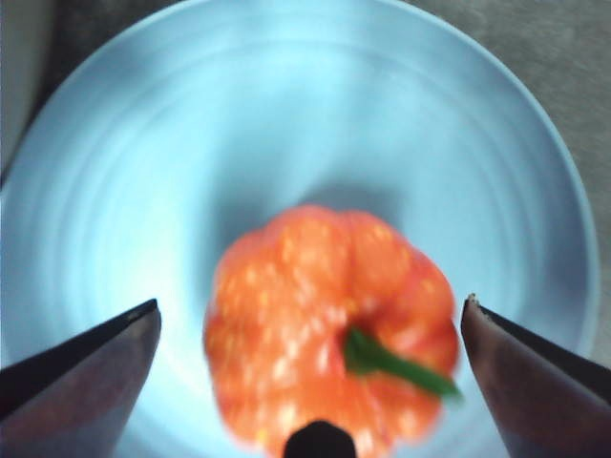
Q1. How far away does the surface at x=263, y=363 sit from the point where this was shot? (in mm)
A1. 113

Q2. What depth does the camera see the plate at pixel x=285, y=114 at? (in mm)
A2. 165

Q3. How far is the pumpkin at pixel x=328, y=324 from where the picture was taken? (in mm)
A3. 113

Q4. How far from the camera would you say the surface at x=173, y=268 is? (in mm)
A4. 169

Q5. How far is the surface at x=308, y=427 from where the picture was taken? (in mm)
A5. 103

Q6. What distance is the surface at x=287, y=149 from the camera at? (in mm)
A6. 167

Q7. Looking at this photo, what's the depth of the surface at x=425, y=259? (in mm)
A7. 124

